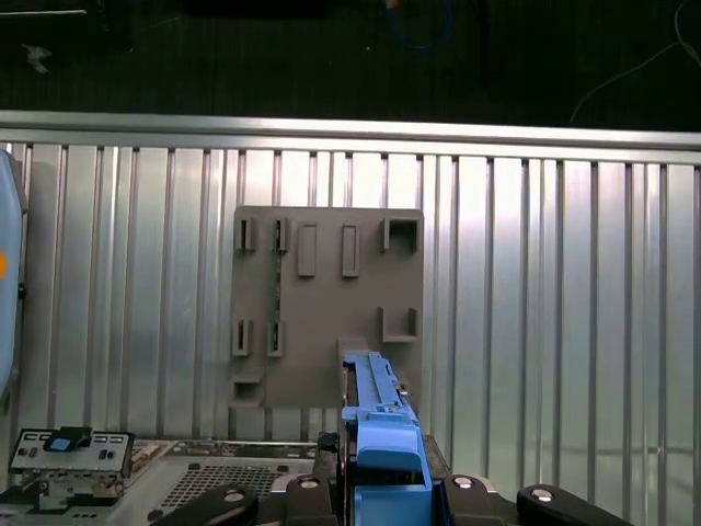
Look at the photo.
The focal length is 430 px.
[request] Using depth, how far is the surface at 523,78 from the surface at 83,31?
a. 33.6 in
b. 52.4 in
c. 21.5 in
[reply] b. 52.4 in
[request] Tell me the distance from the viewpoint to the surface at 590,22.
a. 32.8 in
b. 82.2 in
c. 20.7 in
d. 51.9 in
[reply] d. 51.9 in
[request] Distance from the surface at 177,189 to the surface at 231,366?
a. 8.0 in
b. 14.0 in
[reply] a. 8.0 in
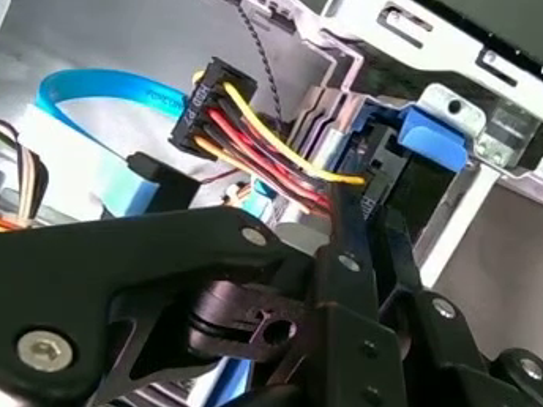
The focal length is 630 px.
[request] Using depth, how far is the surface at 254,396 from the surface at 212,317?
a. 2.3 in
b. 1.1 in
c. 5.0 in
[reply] b. 1.1 in
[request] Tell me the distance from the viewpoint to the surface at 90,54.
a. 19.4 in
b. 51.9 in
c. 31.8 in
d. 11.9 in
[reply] d. 11.9 in
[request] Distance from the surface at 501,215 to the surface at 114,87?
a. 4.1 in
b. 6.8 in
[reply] b. 6.8 in
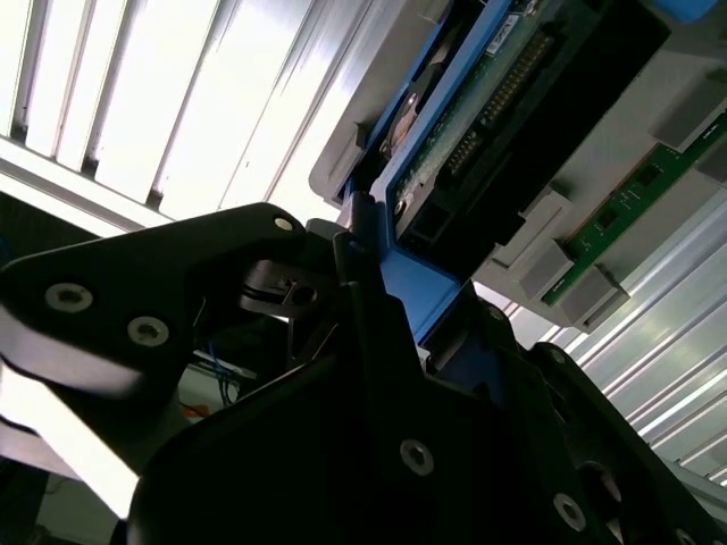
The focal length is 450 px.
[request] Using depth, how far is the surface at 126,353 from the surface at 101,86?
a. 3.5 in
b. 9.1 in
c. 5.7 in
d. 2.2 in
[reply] b. 9.1 in
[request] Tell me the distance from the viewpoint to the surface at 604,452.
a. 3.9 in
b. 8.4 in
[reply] a. 3.9 in
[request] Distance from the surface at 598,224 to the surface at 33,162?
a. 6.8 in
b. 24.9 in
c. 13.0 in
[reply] c. 13.0 in
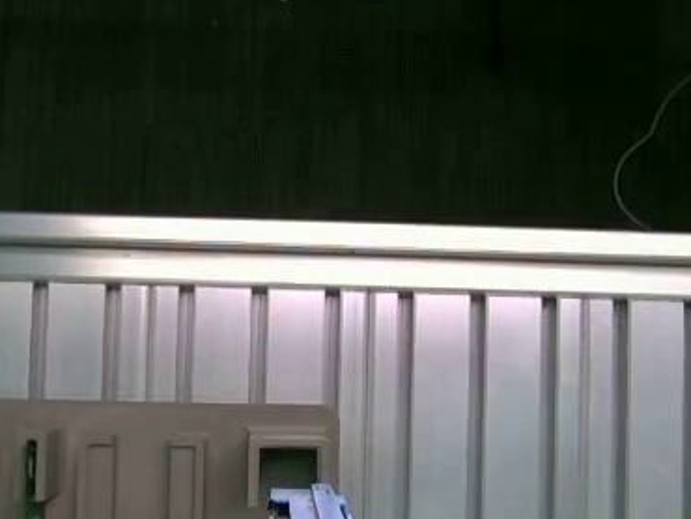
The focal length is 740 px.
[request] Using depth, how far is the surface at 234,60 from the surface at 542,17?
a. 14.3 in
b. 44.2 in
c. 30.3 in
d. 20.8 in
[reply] d. 20.8 in
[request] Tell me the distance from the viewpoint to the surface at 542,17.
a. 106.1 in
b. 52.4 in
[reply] b. 52.4 in
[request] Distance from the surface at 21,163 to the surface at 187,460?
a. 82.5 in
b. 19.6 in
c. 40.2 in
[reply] c. 40.2 in
